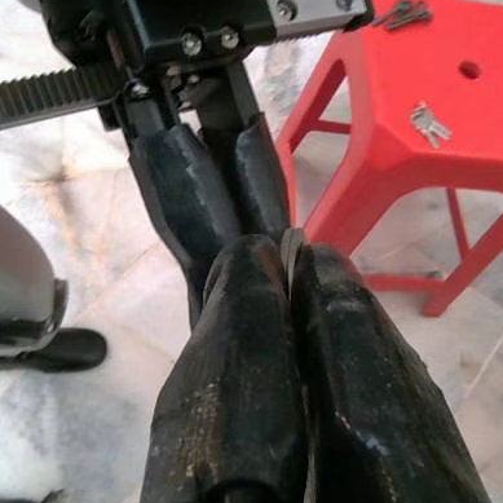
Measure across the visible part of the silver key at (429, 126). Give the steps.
Actual span ~ 4.7 cm
Opposite edges: (413, 108), (441, 139)
Apparent span = sqrt((441 - 413)**2 + (139 - 108)**2) = 42 px
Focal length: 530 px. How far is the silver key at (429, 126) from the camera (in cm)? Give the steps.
Distance from the camera = focal length * actual span / apparent span = 530 * 4.7 / 42 = 59.3 cm
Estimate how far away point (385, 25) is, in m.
0.627
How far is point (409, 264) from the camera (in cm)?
95.3
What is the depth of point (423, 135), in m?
0.564
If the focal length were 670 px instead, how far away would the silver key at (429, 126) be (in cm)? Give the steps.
Distance from the camera = focal length * actual span / apparent span = 670 * 4.7 / 42 = 75.0 cm
